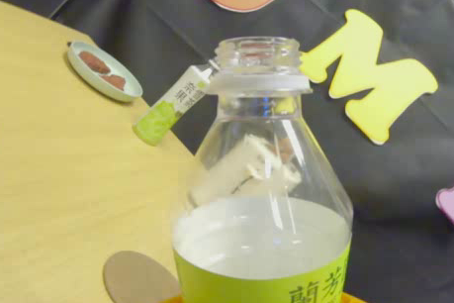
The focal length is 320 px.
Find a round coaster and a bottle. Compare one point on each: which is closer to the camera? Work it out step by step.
Round coaster: at (140, 284), depth ≈ 29.1 cm
Bottle: at (263, 215), depth ≈ 8.9 cm
Compare the depths: 8.9 < 29.1
Closer: bottle
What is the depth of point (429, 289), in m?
0.680
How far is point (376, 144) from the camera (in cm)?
73.0
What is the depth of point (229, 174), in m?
0.093
